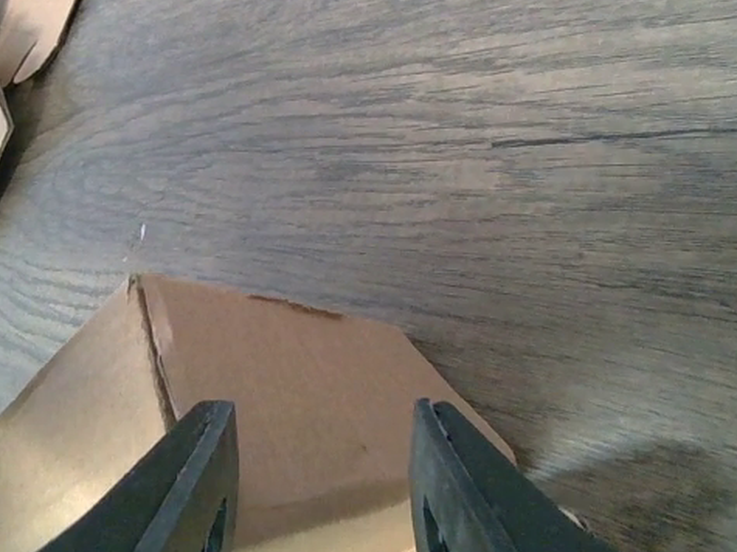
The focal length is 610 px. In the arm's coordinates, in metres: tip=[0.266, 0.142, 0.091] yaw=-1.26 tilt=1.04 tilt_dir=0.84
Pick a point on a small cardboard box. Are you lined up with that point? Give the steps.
Small cardboard box: at (325, 385)
Where the gripper would land if it went straight down: (535, 451)
Gap right in the image ≈ -0.023 m
Gap up in the image ≈ 0.013 m
Image right, in the arm's axes = (cos(yaw), sin(yaw)) = (cos(-1.26), sin(-1.26)) = (0.306, -0.952)
Image up, in the arm's axes = (-sin(yaw), cos(yaw)) = (0.952, 0.306)
Move = gap right · image right + gap up · image up = -0.023 · (0.306, -0.952) + 0.013 · (0.952, 0.306) = (0.005, 0.026) m
New position = tip + move = (0.266, 0.142) + (0.005, 0.026) = (0.271, 0.168) m
Length of the move = √(0.005² + 0.026²) = 0.026 m
Lined up (within 0.02 m)? 0.026 ≥ 0.02, so no
